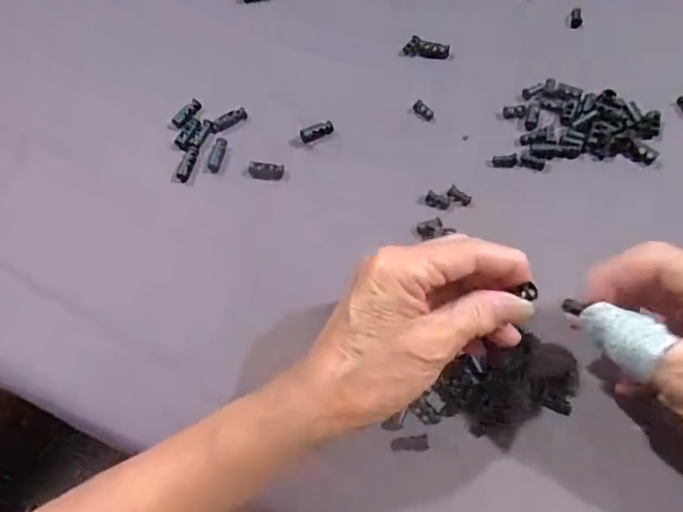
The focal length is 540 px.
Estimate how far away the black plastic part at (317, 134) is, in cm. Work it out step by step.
Opposite edges: (300, 138), (333, 125)
True size: about 2.6 cm
Size in pixels = sqrt((333 - 300)^2 + (138 - 125)^2) = 35 px
Distance = focal length * true size / size in pixels = 540 * 2.6 / 35 = 40.1 cm
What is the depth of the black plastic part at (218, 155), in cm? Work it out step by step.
Opposite edges: (223, 137), (210, 172)
True size: about 2.6 cm
Size in pixels = sqrt((223 - 210)^2 + (172 - 137)^2) = 37 px
Distance = focal length * true size / size in pixels = 540 * 2.6 / 37 = 37.9 cm
